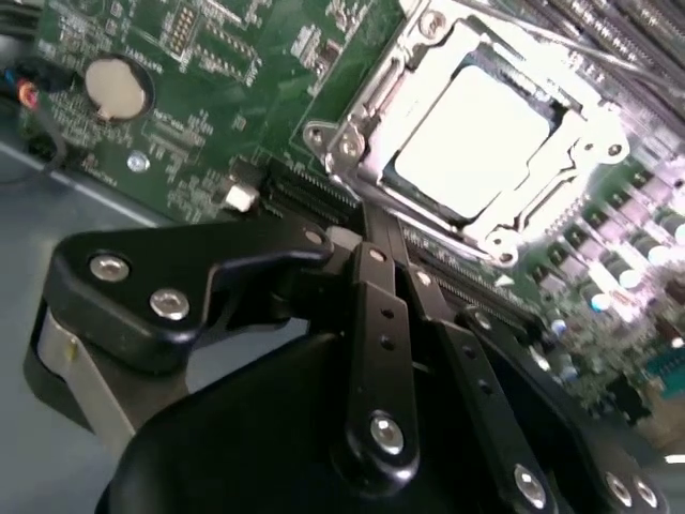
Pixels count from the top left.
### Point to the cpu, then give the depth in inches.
(481, 140), 5.7 inches

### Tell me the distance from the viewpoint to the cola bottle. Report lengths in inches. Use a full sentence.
I can't spot any cola bottle.

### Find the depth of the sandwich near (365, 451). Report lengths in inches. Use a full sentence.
This photo doesn't show any sandwich.

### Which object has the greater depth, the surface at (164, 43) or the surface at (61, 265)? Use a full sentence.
Comparing the surface at (164, 43) with the surface at (61, 265), the object at greater depth is the surface at (164, 43).

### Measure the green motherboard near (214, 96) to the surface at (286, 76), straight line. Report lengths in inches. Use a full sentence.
distance from the green motherboard near (214, 96) to the surface at (286, 76) is roughly 1.1 inches

